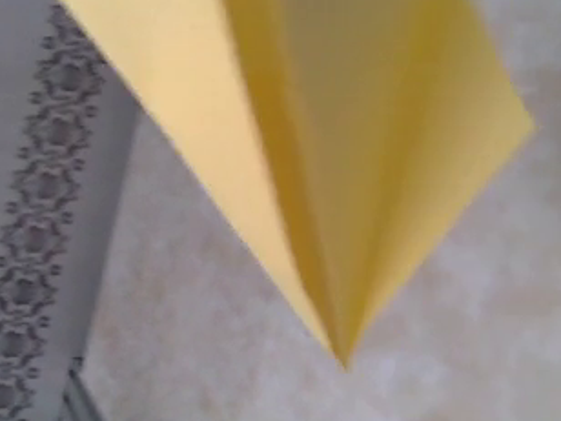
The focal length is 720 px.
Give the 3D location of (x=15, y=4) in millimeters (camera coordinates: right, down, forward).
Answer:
(-271, -210, 729)

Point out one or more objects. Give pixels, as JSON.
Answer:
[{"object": "paper plane", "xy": [314, 50]}]

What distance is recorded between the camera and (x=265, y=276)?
0.420 meters

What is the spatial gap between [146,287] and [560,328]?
0.436 metres

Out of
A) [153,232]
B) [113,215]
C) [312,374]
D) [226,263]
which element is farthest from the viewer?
[113,215]

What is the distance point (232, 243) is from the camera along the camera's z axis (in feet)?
1.549

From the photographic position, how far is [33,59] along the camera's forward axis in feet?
2.440

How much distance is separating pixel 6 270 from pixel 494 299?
2.050ft

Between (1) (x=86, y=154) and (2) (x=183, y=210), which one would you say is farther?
(1) (x=86, y=154)

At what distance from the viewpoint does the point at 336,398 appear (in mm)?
332

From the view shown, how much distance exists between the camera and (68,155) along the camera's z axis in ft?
2.528

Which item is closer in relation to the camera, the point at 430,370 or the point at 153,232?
the point at 430,370

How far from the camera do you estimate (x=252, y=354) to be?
41.4 centimetres

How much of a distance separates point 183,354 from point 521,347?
1.030ft

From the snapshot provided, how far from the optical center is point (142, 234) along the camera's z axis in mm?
654

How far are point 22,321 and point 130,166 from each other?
0.211 meters

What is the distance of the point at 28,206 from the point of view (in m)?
0.760

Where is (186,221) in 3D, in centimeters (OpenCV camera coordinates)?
(-7.3, 0.9, 55.5)
